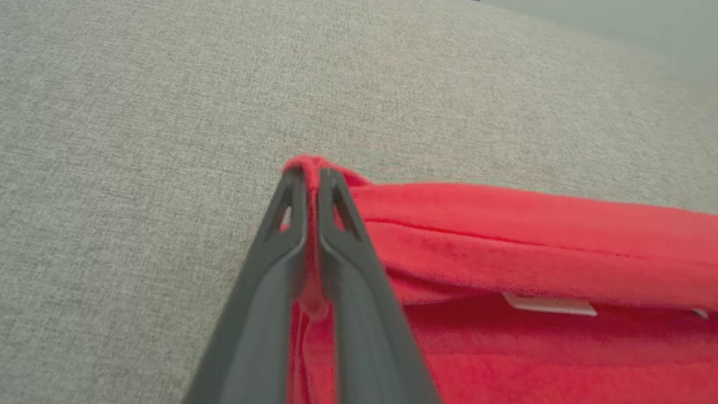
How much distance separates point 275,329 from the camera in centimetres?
6.6

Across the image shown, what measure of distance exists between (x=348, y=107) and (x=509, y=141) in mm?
91

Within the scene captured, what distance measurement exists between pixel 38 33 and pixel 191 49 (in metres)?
0.08

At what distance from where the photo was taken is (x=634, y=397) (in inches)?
6.55

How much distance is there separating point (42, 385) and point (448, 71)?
0.840 feet

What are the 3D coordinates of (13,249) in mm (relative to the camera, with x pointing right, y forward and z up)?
(-119, 122, -17)

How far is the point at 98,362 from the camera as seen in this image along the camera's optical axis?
11.7cm

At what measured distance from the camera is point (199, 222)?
15.0 cm

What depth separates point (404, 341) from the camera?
66 millimetres

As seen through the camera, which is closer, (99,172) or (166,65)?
(99,172)

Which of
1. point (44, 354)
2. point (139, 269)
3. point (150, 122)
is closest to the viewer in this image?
point (44, 354)

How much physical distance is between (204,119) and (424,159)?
4.31 inches

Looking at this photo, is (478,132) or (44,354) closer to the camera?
(44,354)

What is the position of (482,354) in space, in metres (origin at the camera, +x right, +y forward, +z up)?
(0.044, 0.158, -0.055)

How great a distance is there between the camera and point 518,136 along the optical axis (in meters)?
0.24

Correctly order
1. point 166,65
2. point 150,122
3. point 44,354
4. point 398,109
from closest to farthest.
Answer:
point 44,354, point 150,122, point 166,65, point 398,109

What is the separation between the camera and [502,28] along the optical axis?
1.117ft

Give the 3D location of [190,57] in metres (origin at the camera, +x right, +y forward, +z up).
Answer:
(-0.091, 0.200, 0.079)

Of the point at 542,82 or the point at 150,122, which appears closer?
the point at 150,122

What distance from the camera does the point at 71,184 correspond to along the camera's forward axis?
5.55 inches

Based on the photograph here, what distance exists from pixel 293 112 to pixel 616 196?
0.17 metres

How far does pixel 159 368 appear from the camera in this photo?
12.2cm

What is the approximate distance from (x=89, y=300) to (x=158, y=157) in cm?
6.3
